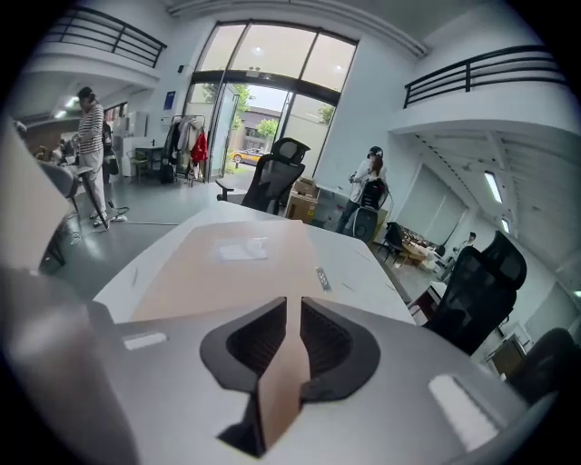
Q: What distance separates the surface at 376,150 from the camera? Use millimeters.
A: 1430
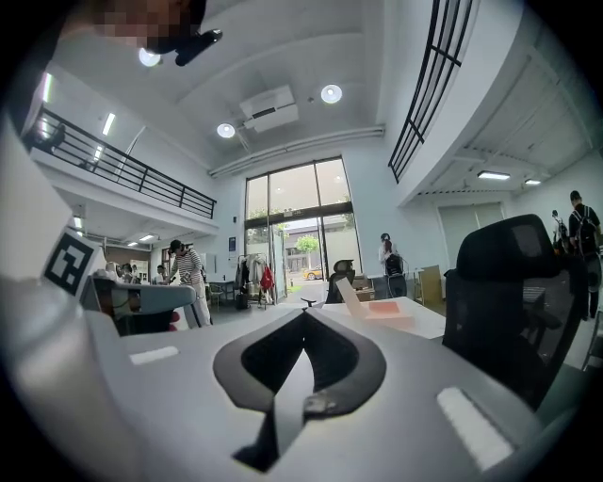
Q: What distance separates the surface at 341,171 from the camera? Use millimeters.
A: 4016
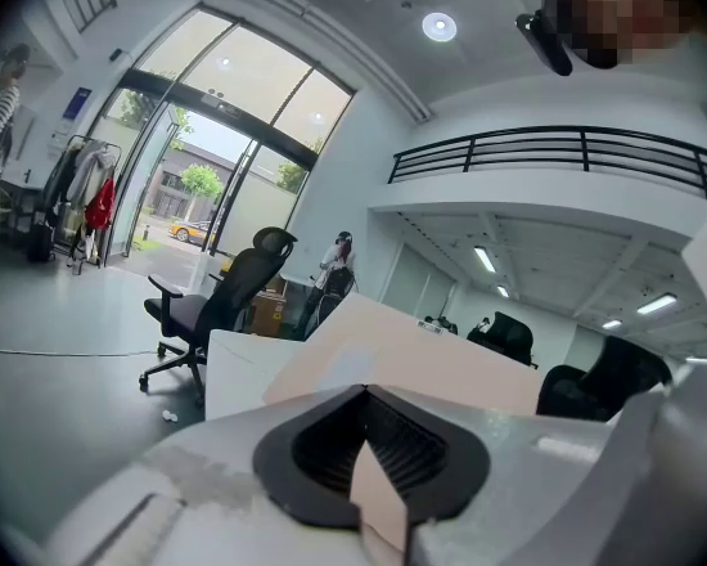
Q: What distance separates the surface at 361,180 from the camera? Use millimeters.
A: 3162
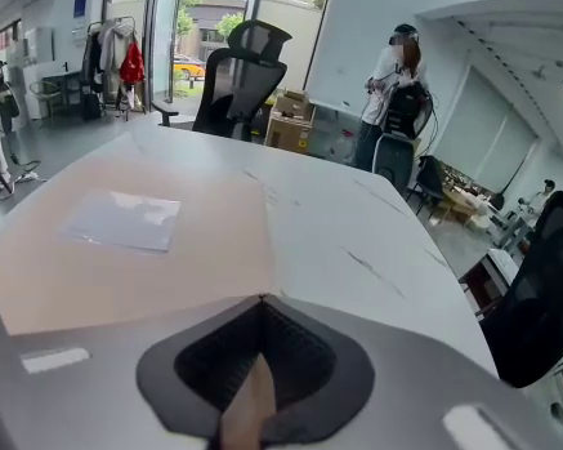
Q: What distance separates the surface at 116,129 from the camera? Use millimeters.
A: 1819
